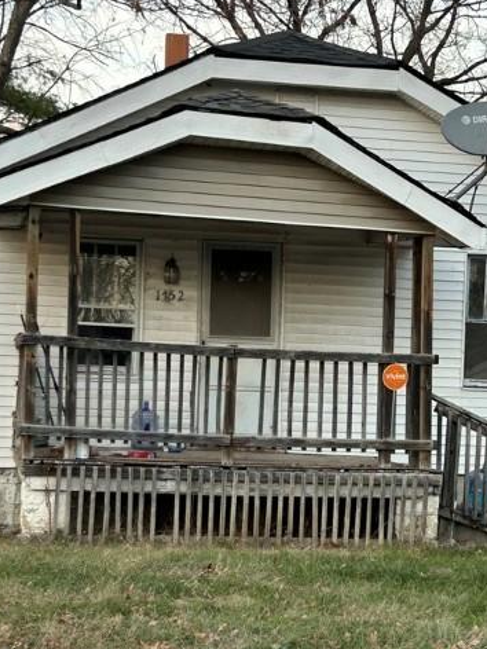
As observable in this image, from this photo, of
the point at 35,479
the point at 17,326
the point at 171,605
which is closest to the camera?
the point at 171,605

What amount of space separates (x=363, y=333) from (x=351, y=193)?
2304 mm

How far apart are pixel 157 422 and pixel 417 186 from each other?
3526mm

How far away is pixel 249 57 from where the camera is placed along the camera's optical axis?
1027cm

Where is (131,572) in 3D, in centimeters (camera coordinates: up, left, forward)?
(-179, 81, 636)

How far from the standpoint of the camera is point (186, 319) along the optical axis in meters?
10.1

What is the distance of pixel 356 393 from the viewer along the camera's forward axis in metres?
10.2

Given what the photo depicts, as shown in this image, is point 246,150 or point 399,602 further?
point 246,150

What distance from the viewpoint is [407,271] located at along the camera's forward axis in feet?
34.6

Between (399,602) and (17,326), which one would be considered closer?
(399,602)

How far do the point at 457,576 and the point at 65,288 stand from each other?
17.3 ft

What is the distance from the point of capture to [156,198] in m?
8.23

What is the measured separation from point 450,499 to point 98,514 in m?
3.55

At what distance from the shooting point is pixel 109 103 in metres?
9.74

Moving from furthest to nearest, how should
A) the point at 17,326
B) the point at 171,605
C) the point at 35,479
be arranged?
the point at 17,326 → the point at 35,479 → the point at 171,605

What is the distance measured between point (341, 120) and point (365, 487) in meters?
4.56

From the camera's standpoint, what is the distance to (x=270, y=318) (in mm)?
10292

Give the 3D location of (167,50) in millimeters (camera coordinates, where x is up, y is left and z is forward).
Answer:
(3509, 974, 11866)

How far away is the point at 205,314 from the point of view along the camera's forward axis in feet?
33.5

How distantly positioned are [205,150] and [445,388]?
4218mm

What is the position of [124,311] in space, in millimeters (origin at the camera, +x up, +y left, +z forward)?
(140, 1329, 10118)

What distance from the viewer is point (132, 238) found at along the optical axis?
10.1 m
